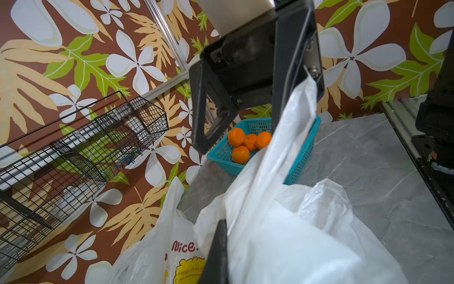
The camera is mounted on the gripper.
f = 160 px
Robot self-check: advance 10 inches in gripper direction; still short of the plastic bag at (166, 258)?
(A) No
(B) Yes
(A)
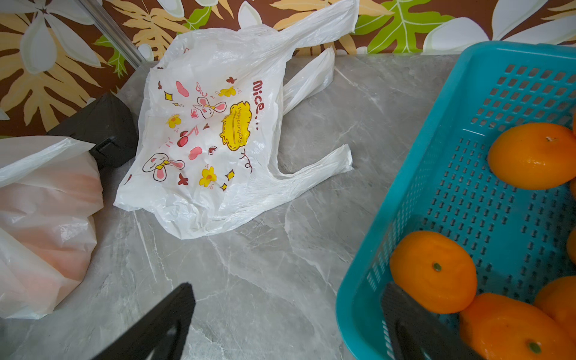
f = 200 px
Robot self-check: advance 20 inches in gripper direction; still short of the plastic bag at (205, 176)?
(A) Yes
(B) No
(B)
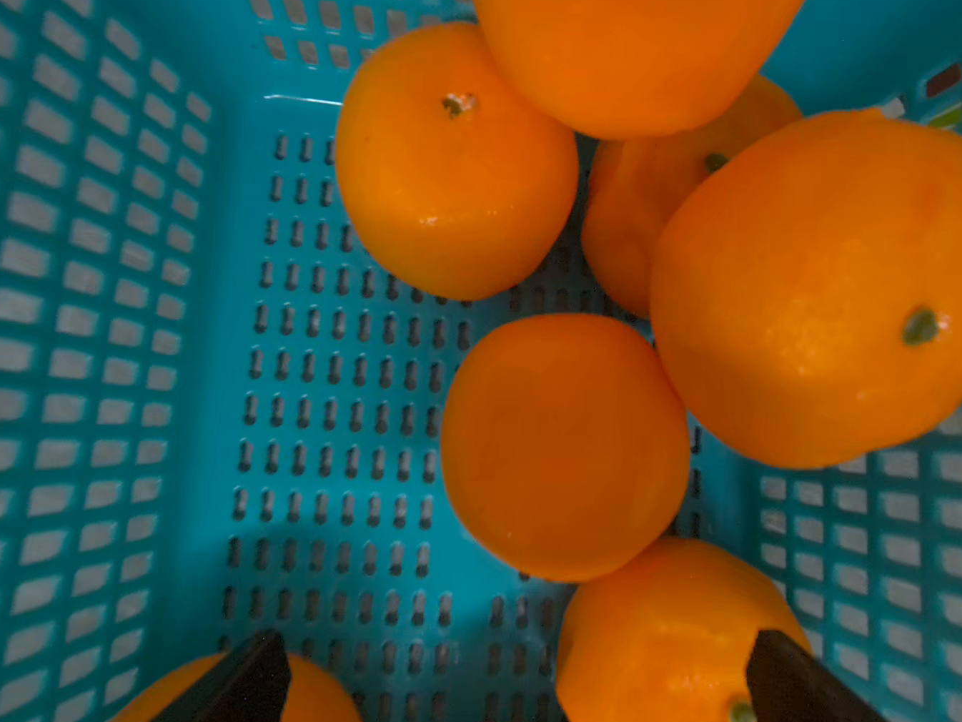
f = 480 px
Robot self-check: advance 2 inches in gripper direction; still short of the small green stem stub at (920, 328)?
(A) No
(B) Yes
(A)
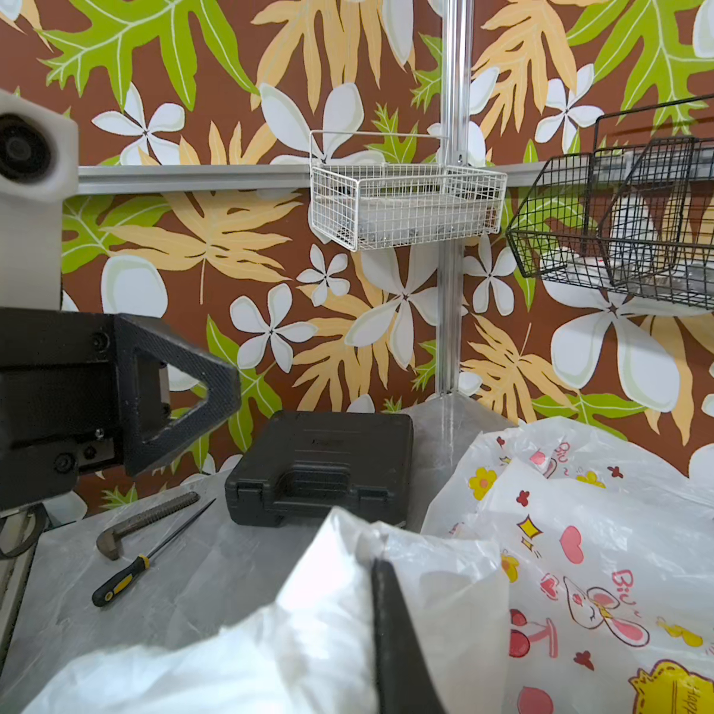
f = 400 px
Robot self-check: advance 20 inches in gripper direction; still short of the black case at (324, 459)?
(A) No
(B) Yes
(A)
